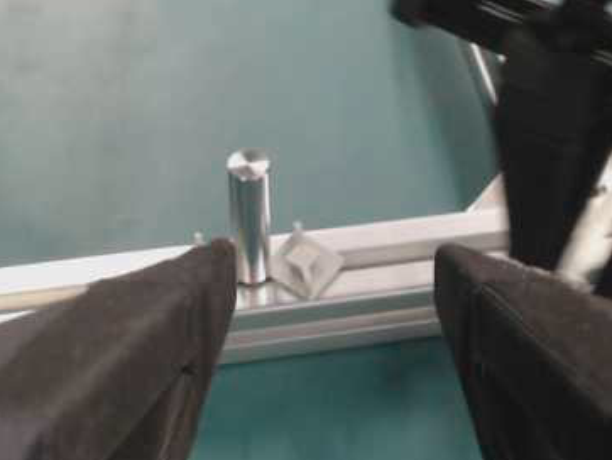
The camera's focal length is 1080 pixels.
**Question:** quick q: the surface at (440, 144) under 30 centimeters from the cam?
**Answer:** No

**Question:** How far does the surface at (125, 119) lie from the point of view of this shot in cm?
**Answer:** Roughly 43.2 centimeters from the viewpoint.

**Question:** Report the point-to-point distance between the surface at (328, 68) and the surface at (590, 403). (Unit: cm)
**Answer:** Approximately 37.7 centimeters.

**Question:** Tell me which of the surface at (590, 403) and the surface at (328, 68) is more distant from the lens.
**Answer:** The surface at (328, 68) lies farther out.

